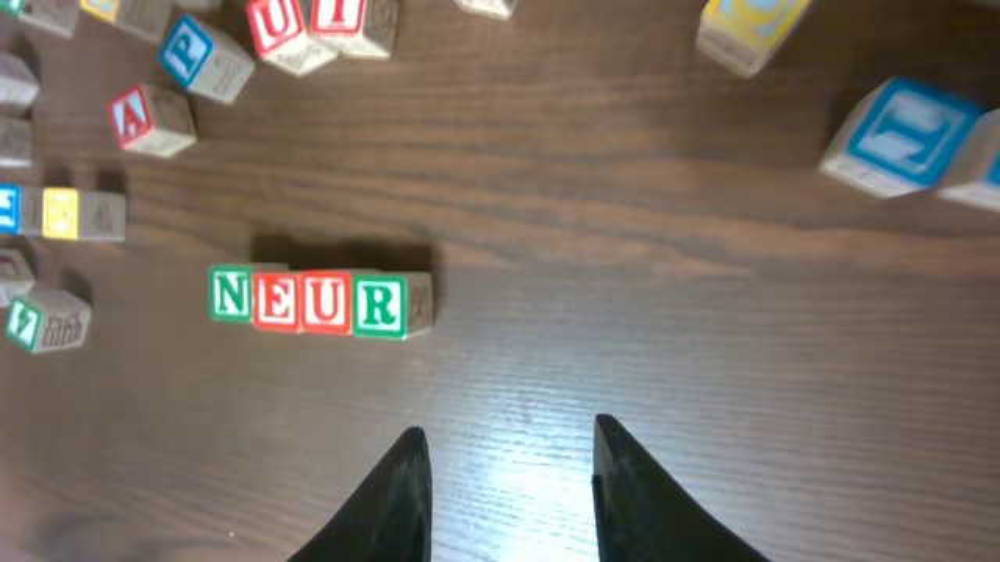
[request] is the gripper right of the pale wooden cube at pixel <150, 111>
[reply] yes
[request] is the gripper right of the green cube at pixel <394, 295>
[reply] yes
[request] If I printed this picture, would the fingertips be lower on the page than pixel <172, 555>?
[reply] No.
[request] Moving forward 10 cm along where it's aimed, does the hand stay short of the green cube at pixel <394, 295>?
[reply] yes
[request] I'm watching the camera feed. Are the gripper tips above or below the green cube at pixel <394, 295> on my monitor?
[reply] In the shot, the gripper tips are below the green cube at pixel <394, 295>.
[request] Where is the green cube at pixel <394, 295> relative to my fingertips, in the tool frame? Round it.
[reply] The gripper should go 0.05 m left, 0.04 m down and 0.14 m forward.
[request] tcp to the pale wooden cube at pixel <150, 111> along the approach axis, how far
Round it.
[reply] Around 0.22 m forward.
